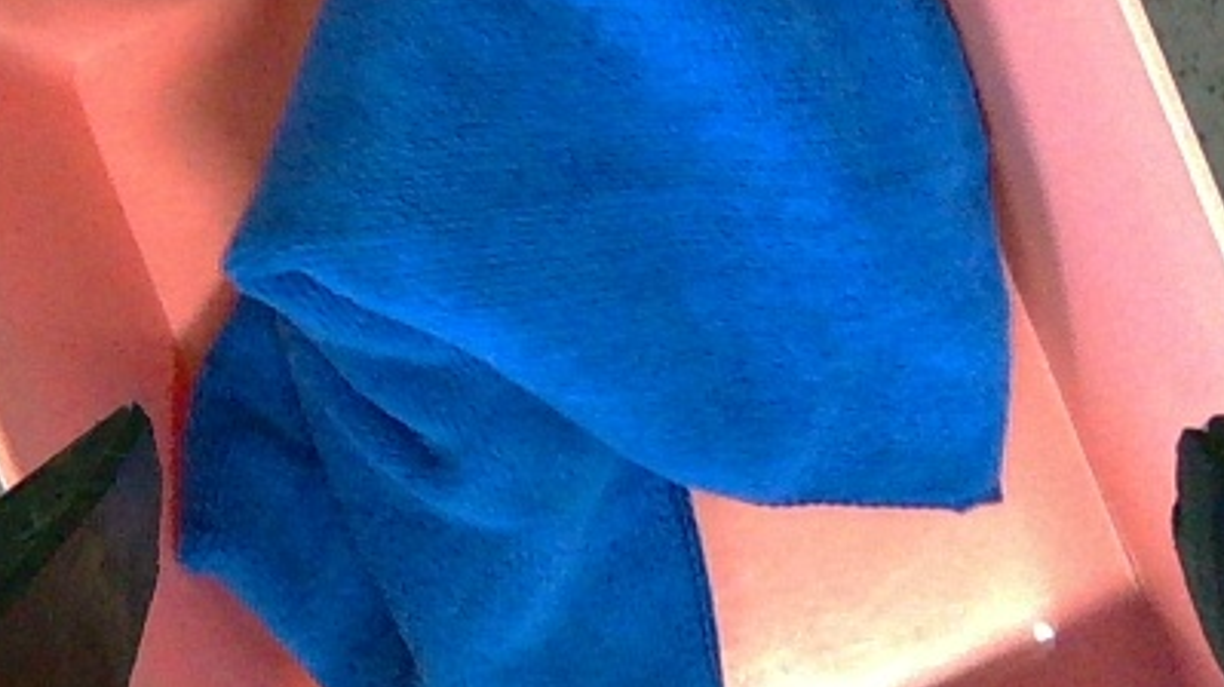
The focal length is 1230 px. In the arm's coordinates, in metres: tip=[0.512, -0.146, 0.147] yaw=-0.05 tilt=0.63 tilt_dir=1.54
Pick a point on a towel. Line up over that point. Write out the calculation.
Towel: at (624, 299)
Where the gripper would land: (588, 352)
Offset right in the picture: about 0.008 m
Offset up in the picture: about 0.011 m
Picture right, in the arm's axes = (cos(yaw), sin(yaw)) = (cos(-0.05), sin(-0.05)) = (0.999, -0.050)
Picture up, in the arm's axes = (-sin(yaw), cos(yaw)) = (0.050, 0.999)
Move = offset right * picture right + offset up * picture up = 0.008 * (0.999, -0.050) + 0.011 * (0.050, 0.999) = (0.009, 0.011) m
New position = tip + move = (0.512, -0.146) + (0.009, 0.011) = (0.521, -0.135) m
Distance to move = sqrt(0.009^2 + 0.011^2) = 0.014 m
Lined up to begin with (within 0.02 m)? 0.014 < 0.02, so yes
